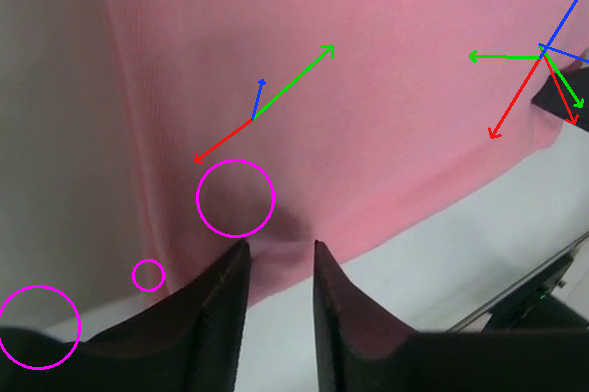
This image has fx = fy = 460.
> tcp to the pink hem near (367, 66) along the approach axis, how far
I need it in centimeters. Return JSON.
{"estimate_cm": 3.5}
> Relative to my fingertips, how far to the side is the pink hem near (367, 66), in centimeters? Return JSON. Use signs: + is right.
{"right_cm": 2.7}
